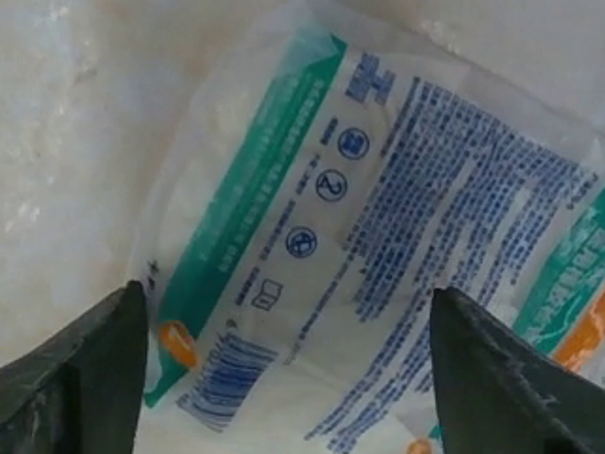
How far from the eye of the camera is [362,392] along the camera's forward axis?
171 millimetres

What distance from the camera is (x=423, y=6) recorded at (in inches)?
5.72

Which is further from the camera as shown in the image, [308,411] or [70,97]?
[308,411]

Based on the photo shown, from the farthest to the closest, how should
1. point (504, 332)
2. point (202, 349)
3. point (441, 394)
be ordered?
point (202, 349)
point (441, 394)
point (504, 332)

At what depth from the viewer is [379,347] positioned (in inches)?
6.56

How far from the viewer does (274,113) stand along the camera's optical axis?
0.486ft

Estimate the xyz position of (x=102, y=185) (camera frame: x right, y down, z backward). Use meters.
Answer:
(-0.038, -0.008, -0.155)

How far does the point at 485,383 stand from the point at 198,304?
0.067 metres

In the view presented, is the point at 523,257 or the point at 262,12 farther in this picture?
the point at 523,257

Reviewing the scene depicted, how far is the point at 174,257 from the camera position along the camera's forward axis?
157 millimetres

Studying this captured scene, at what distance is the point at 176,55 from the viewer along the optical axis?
0.146m

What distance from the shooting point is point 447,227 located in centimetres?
15.9

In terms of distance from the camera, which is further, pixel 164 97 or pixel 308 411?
pixel 308 411

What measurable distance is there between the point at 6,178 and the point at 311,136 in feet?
0.190

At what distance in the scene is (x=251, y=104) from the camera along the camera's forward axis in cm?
14.9

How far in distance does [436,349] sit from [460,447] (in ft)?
0.084

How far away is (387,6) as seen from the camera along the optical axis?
145 millimetres

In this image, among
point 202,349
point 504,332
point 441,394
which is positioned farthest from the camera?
point 202,349

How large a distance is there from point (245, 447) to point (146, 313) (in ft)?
0.142

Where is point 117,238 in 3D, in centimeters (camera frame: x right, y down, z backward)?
(-3.6, 0.2, -15.9)

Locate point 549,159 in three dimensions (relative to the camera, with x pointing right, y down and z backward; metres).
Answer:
(0.048, -0.013, -0.158)
